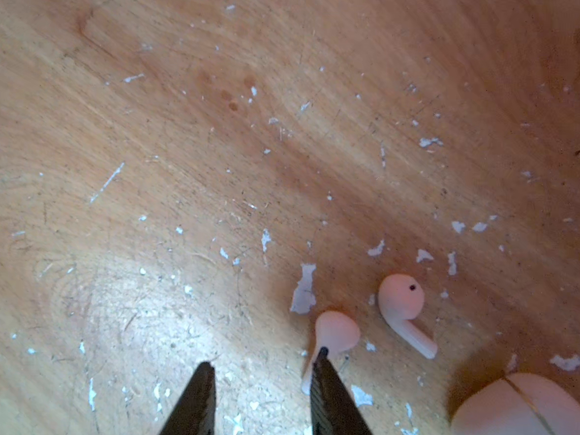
Tell me if the earbud near (x=401, y=293) is further right than the fingers. True or false? -> true
How much farther forward along the gripper's pointing direction is the earbud near (x=401, y=293) than the fingertips, in meters? No need to be exact. Tell me briefly. -> 0.03 m from the fingertips.
